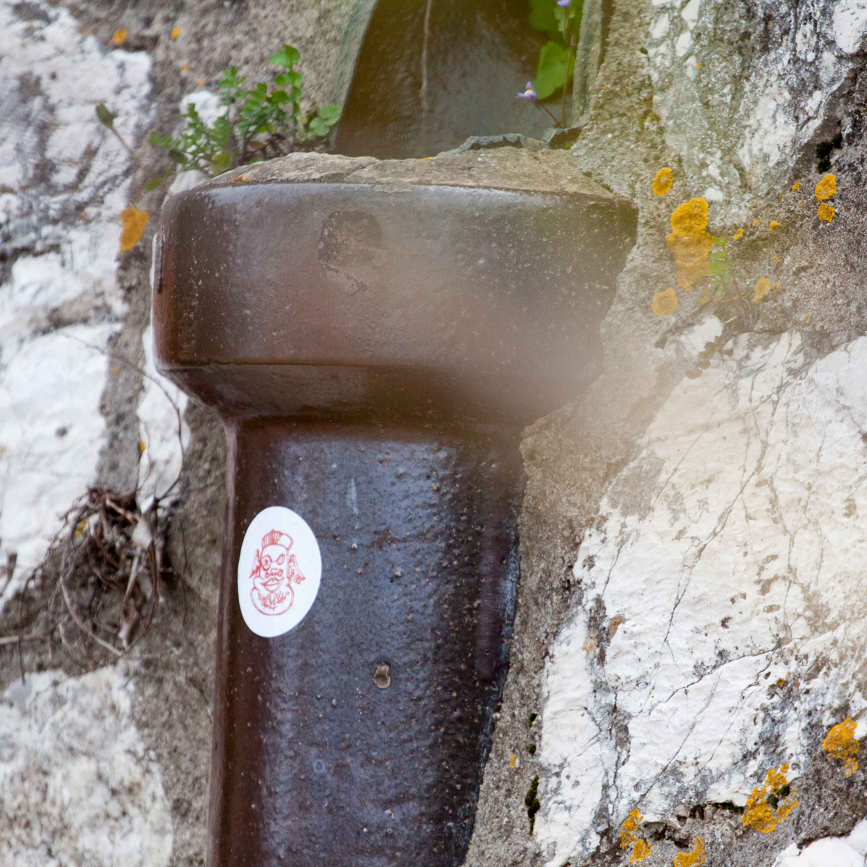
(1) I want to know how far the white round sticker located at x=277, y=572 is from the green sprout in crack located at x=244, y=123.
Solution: 23.1 cm
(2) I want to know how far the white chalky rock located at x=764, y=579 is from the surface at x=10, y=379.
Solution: 41.1 cm
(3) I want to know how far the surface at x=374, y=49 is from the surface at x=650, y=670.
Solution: 31.0 cm
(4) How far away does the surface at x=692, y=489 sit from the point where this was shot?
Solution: 51.6 cm
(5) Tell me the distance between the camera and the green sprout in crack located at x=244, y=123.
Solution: 60.9 cm
